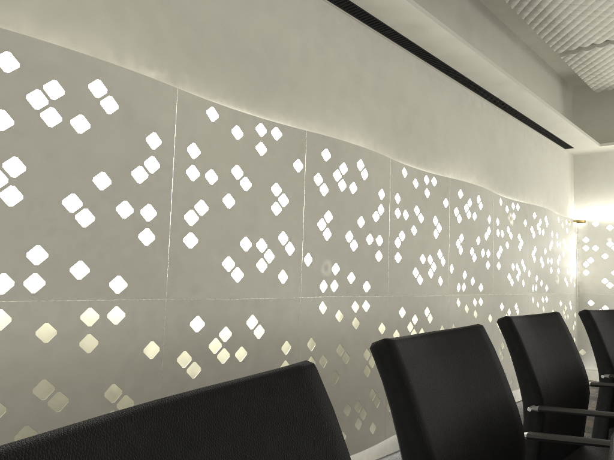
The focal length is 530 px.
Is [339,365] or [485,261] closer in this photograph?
[339,365]

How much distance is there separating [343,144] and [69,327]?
1.29 metres

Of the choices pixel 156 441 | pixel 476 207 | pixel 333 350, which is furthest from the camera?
pixel 476 207

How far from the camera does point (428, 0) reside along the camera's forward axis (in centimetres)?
297

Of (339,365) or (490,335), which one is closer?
(339,365)

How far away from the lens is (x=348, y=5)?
2335mm

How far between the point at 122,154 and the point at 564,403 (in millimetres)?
1420

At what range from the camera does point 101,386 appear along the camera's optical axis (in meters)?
1.44

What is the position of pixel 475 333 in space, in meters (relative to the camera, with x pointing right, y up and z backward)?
(0.34, -0.21, -1.07)

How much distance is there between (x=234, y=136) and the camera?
1892 mm

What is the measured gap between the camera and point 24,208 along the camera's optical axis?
51.6 inches

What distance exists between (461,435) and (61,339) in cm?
102

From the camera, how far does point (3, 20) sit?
134 centimetres

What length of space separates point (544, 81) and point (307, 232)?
10.7ft

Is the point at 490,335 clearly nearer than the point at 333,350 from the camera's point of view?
No

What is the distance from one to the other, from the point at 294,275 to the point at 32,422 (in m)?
0.98

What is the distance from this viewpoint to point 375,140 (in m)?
2.54

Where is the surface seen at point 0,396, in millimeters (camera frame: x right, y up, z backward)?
(-726, -394, -1258)

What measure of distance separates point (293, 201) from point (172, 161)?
1.78ft

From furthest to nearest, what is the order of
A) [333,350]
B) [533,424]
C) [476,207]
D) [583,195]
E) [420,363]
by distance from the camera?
[583,195]
[476,207]
[333,350]
[533,424]
[420,363]

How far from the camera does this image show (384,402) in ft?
7.95

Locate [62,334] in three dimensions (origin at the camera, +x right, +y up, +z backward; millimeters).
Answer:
(-635, -271, -1380)

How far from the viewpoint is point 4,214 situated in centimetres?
128
